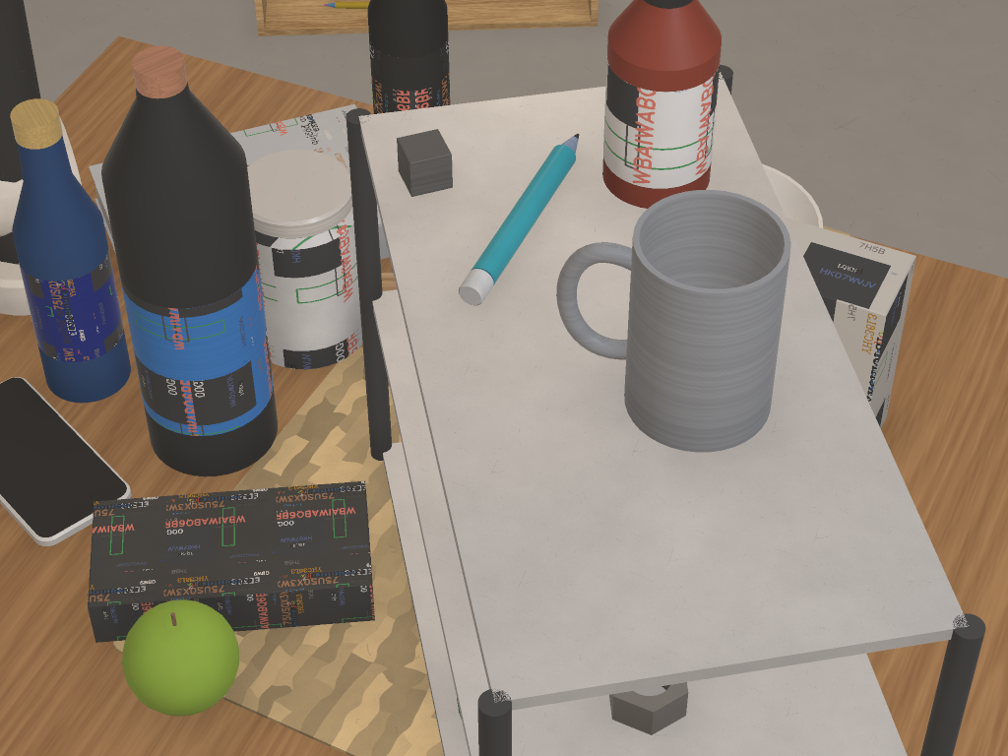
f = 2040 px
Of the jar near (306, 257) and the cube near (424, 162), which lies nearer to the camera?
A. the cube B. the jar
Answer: A. the cube
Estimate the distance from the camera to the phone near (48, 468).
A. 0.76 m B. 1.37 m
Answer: B. 1.37 m
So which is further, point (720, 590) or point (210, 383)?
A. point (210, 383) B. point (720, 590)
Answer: A. point (210, 383)
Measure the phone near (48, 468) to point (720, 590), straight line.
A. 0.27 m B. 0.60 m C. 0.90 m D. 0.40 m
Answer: B. 0.60 m
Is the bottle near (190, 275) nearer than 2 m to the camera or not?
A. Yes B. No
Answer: A. Yes
